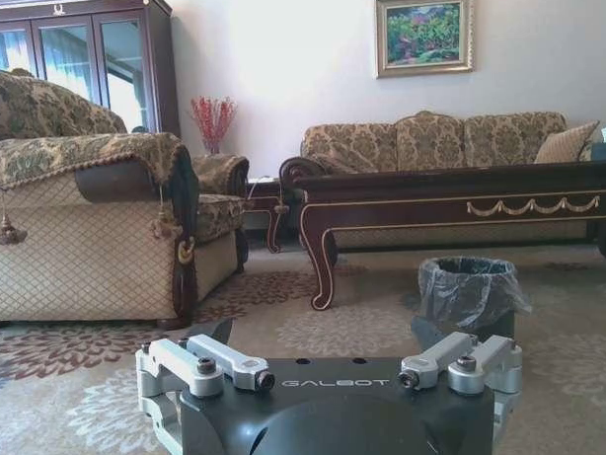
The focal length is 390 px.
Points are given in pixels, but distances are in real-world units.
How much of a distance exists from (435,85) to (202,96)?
6.695 ft

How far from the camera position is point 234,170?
2.047 m

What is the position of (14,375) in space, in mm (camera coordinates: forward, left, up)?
(1056, 797, -409)

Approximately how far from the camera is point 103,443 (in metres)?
0.747

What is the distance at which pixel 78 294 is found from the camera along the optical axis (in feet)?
4.334

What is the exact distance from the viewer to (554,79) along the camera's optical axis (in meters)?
3.226

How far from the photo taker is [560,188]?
1.365 meters

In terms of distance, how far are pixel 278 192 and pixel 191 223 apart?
1.336 meters

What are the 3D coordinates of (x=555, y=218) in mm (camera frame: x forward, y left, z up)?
(1294, -844, 30)

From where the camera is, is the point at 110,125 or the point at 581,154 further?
the point at 581,154

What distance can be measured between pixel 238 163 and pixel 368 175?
2.939 ft

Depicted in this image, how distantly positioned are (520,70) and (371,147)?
1442mm

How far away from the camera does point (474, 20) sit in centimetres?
323.8

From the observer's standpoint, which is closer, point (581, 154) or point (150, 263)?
point (150, 263)

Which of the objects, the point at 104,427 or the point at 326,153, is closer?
the point at 104,427

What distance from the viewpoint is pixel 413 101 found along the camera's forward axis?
11.029 feet

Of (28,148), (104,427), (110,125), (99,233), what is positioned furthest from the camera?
(110,125)

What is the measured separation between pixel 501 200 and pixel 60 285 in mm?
1576

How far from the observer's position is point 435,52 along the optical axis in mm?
3290

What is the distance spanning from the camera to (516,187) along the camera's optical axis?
1.374m

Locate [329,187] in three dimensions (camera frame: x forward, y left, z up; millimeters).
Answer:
(1418, -95, 146)

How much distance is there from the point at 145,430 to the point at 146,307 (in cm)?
58.3

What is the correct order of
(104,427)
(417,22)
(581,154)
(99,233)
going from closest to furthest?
(104,427) → (99,233) → (581,154) → (417,22)
